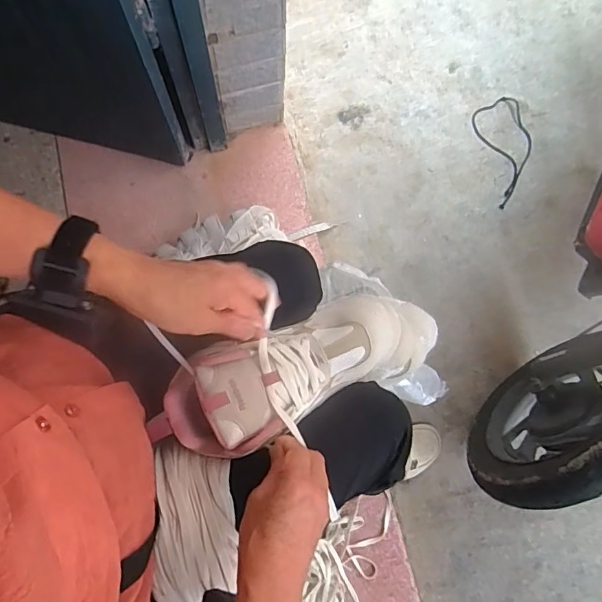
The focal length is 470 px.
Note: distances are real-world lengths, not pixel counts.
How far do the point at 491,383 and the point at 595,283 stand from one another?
11.10 inches

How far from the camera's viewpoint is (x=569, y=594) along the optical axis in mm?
917

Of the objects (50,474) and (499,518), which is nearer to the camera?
(50,474)

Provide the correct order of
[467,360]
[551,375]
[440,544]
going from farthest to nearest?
1. [467,360]
2. [440,544]
3. [551,375]

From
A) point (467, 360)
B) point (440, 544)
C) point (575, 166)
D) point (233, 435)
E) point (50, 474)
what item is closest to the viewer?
point (50, 474)

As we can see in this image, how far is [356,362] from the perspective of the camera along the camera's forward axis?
0.46m

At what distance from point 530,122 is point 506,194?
0.853 feet

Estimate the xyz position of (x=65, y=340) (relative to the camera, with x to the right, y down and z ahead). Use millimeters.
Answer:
(-203, 34, 402)

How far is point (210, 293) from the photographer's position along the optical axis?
1.147 ft

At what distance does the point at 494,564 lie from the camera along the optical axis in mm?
896

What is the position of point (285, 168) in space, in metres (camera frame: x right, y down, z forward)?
(-0.034, -0.282, 0.993)

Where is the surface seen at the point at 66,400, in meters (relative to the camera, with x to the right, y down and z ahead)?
(-0.189, 0.080, 0.376)

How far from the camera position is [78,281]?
324 millimetres

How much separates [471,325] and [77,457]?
2.824 feet

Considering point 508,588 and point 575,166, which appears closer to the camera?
point 508,588

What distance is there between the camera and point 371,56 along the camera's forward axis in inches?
45.59

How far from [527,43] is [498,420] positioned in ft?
3.51

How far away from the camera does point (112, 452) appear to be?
1.255ft

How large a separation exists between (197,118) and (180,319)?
661 millimetres

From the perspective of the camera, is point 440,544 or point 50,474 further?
point 440,544

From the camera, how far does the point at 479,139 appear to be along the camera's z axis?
1.17 meters

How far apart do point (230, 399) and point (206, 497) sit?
91mm

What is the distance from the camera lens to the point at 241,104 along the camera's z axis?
0.93m
